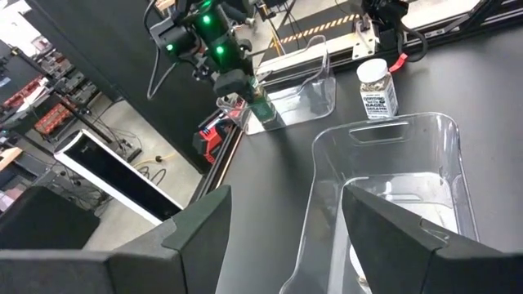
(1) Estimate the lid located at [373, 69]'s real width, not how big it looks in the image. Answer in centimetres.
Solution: 4.5 centimetres
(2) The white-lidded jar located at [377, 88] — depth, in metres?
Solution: 0.418 metres
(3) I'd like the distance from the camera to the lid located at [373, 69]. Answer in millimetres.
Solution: 414 millimetres
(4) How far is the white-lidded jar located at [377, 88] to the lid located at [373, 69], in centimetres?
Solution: 3.0 centimetres
